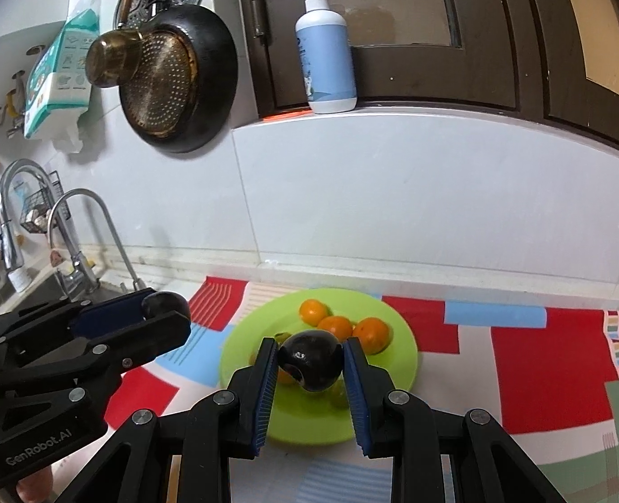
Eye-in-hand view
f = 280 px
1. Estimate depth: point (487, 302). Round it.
Approximately 30 cm.
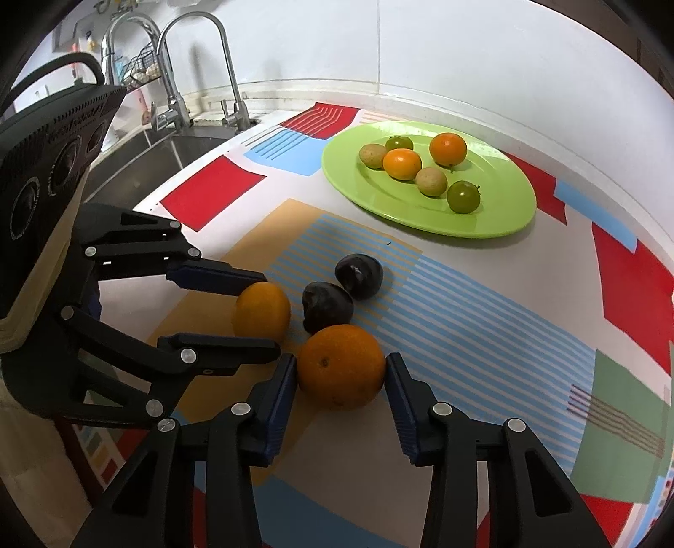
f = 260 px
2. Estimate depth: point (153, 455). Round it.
Approximately 5 cm.
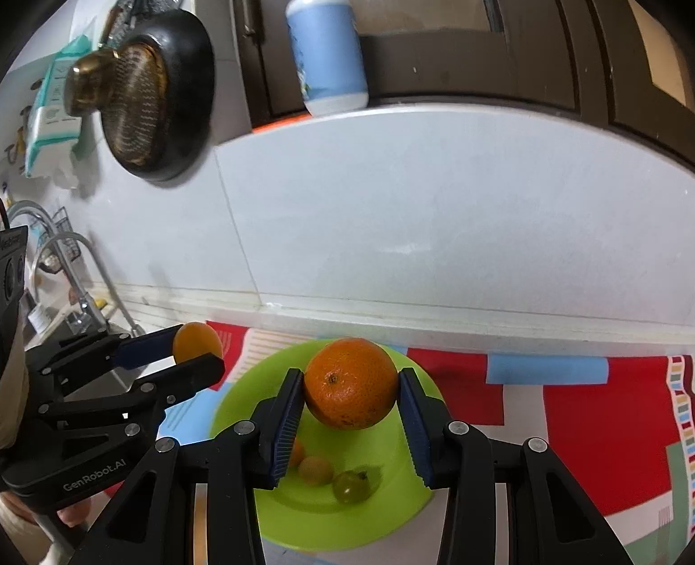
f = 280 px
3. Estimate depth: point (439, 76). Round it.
Approximately 20 cm.
